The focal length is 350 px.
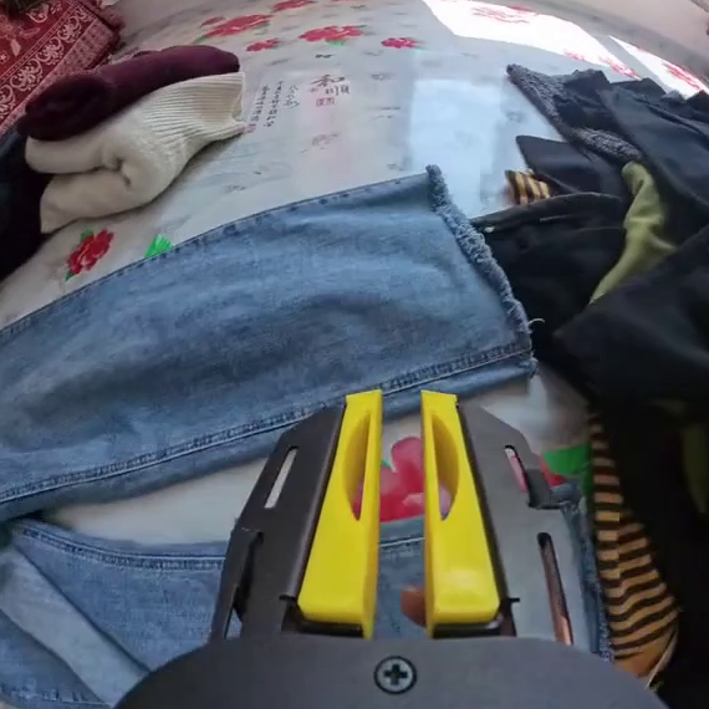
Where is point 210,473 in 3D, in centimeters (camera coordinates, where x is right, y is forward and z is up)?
(-12.4, 27.2, -9.7)

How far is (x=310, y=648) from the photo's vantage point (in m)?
0.042

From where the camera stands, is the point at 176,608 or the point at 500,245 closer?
the point at 176,608

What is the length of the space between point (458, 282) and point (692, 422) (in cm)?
21.8

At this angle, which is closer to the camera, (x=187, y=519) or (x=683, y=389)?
(x=683, y=389)

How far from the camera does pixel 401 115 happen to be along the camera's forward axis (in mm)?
461

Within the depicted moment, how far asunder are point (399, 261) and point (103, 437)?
0.327 meters

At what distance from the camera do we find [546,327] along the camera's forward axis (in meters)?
0.270

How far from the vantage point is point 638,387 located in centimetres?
18.3

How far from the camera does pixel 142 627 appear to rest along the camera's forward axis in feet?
0.649

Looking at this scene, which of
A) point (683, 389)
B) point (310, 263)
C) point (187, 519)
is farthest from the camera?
point (310, 263)

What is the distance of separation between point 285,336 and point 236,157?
0.320 meters

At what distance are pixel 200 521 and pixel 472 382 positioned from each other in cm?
25.4

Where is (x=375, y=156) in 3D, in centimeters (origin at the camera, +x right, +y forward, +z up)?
(2.3, 41.8, 25.6)

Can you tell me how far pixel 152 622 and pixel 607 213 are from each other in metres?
0.560

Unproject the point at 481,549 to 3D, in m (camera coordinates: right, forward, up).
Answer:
(0.026, 0.061, -0.039)

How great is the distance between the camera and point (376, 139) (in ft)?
1.424

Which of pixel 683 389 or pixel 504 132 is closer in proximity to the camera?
pixel 683 389

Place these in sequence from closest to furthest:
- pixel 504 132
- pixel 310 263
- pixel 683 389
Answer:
pixel 683 389 → pixel 310 263 → pixel 504 132

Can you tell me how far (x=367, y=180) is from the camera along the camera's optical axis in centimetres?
39.6

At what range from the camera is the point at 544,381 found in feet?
0.906

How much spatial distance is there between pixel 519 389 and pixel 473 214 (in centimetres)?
20.4

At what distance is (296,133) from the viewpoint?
458 millimetres
